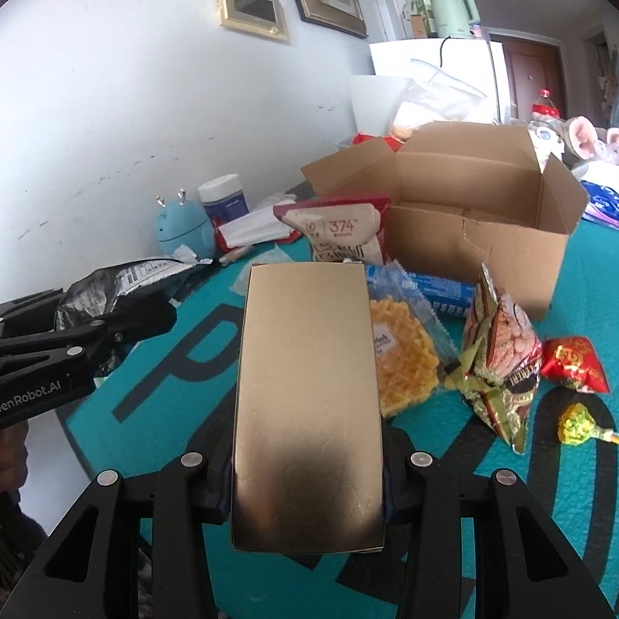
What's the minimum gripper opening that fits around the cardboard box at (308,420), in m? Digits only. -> 0.045
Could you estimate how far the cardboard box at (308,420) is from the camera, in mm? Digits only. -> 87
